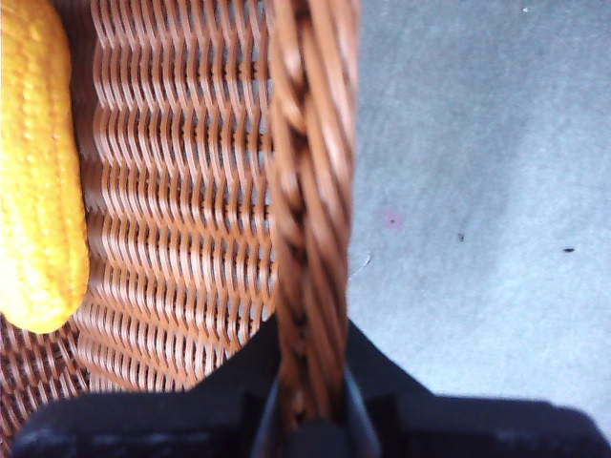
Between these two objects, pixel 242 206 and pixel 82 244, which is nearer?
pixel 242 206

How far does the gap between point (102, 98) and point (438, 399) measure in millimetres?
189

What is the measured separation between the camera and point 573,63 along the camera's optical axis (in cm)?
20.2

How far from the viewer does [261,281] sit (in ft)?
0.563

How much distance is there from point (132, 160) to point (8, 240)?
0.061 meters

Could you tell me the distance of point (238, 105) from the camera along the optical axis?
165 millimetres

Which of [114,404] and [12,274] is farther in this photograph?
[12,274]

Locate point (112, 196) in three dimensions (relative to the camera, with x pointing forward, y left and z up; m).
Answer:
(0.196, 0.091, 0.014)

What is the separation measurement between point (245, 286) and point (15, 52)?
133 millimetres

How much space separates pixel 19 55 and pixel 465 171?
0.684ft

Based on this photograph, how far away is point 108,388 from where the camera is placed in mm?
215

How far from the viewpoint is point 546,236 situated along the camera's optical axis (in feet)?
0.741

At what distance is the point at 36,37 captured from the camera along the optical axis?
17.9 centimetres

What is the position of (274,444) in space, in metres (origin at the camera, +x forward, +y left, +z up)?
(0.082, 0.007, -0.041)

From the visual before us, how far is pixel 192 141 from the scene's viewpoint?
0.575 ft

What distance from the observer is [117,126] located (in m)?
0.190

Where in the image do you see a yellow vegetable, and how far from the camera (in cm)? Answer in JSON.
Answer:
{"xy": [38, 163], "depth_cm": 18.5}

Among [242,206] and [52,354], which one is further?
[52,354]
